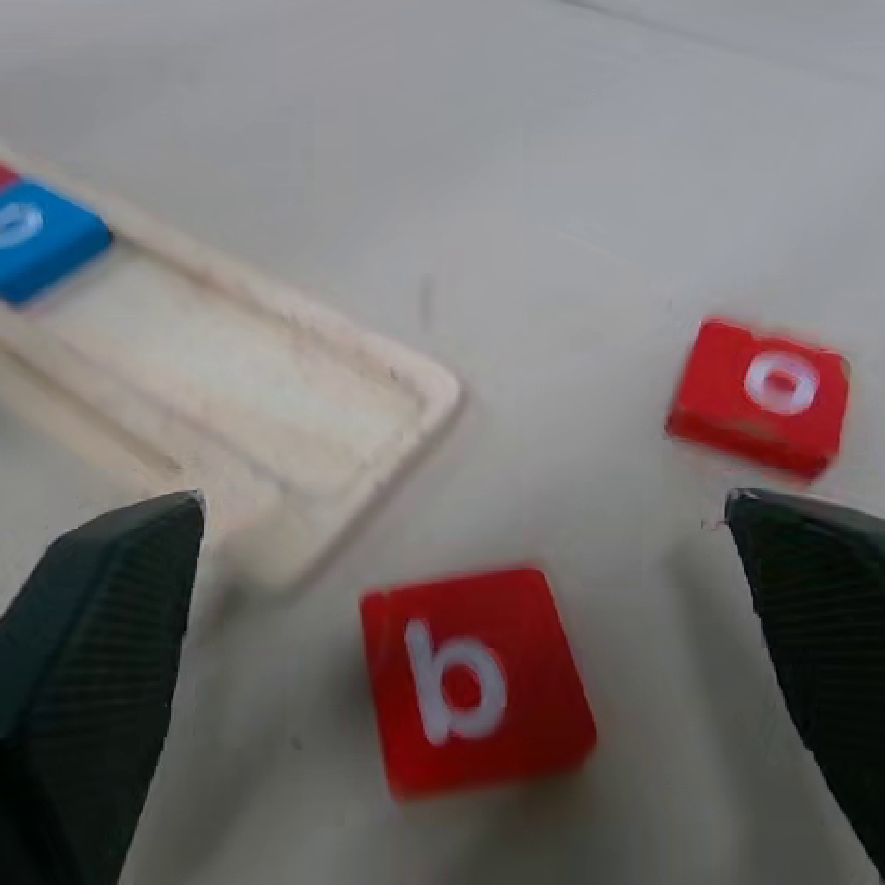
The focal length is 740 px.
Operator: Looking at the picture, what's the actual width of the red letter block at x=475, y=685 (m)? Number only.
Robot: 0.029
Operator: Work out which of the blue block at x=15, y=243 and the red letter block at x=475, y=685 is closer to the camera.
Robot: red letter block
